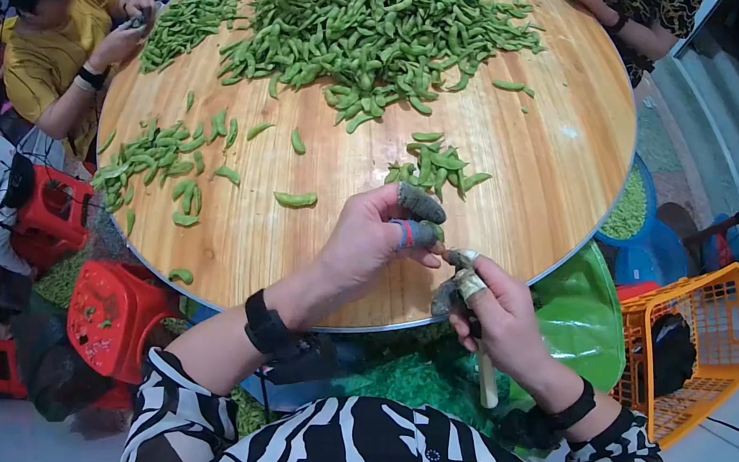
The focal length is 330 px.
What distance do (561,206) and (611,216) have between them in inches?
22.26

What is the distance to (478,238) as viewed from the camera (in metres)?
0.386

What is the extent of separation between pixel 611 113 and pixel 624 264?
0.873 m

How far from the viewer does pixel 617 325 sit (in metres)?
0.385

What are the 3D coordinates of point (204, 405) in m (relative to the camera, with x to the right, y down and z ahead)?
(-0.153, 0.156, 0.240)

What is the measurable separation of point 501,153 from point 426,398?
1.077 feet

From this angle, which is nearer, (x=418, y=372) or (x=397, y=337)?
(x=418, y=372)

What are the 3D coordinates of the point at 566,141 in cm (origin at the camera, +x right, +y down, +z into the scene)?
(29.6, -13.9, 41.9)

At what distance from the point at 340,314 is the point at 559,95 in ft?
1.580

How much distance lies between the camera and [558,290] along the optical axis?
0.475 metres

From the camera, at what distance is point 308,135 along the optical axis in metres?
0.436

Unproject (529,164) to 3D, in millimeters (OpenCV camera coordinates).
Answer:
(222, -95, 412)

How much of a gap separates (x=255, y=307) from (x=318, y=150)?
0.790 feet

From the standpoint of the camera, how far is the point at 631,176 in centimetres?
78.4

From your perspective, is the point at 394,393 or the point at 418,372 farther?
the point at 418,372

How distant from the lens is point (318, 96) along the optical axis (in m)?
0.454

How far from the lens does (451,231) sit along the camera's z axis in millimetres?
392

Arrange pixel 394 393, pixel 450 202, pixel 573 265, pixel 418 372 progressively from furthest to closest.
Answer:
pixel 573 265 → pixel 450 202 → pixel 418 372 → pixel 394 393

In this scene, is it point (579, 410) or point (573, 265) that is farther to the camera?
point (573, 265)

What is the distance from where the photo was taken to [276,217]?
1.315ft

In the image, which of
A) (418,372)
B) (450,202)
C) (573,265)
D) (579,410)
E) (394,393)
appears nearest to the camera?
(579,410)

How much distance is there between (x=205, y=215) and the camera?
405 millimetres

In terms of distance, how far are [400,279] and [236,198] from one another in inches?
9.43
